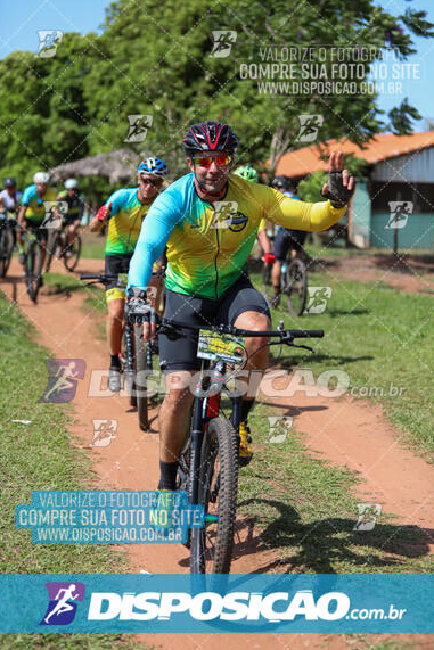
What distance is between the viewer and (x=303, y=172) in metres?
31.6

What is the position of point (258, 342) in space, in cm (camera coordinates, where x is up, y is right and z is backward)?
(-10, 24, -402)

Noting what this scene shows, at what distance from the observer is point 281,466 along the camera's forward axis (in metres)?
5.95

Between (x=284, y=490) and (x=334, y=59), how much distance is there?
49.1 feet

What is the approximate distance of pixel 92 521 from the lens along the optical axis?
15.5 feet

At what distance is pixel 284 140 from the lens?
21.0 metres

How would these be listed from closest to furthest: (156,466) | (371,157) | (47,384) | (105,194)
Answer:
(156,466), (47,384), (371,157), (105,194)

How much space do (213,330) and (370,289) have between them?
13.7 m

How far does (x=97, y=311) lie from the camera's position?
13.1 m

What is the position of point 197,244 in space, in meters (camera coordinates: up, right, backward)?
(0.49, -0.12, -4.20)

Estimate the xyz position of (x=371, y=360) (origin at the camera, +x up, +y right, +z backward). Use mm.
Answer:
(-492, 2158, -9690)

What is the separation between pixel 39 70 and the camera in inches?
1624

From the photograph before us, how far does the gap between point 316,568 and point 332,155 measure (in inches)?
93.5

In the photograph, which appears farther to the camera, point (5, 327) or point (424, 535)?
point (5, 327)

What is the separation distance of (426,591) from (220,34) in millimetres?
16288

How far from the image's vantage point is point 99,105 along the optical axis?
3334cm

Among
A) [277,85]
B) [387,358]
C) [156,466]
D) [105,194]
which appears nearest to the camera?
[156,466]

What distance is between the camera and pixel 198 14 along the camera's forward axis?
29007 mm

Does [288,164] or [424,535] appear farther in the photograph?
[288,164]

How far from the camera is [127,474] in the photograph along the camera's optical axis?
5662 mm

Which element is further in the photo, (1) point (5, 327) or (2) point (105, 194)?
(2) point (105, 194)

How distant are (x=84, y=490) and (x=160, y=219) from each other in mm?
2345

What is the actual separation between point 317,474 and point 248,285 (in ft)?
7.03
